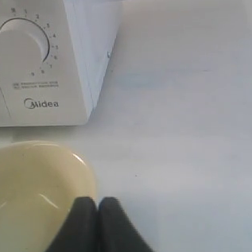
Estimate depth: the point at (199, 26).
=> 23.6 in
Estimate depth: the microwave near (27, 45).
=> 13.2 in
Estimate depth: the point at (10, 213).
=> 12.9 in
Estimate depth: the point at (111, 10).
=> 21.5 in
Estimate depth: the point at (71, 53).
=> 13.9 in
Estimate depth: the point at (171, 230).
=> 11.9 in
